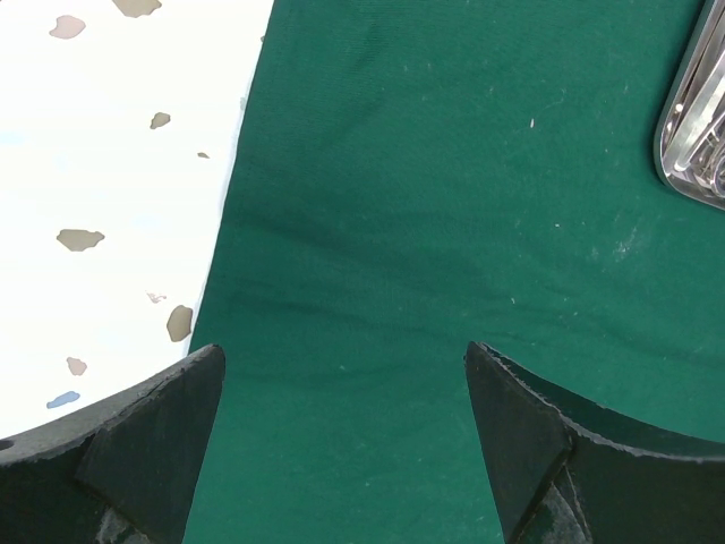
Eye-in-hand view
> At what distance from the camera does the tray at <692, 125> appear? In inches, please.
10.3
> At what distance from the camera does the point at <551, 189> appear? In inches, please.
10.1
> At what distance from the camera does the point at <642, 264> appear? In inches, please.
11.2
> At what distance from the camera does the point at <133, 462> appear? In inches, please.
3.5
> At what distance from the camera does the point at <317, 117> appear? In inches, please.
8.5
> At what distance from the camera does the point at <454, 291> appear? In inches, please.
10.1
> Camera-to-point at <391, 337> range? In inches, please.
10.1
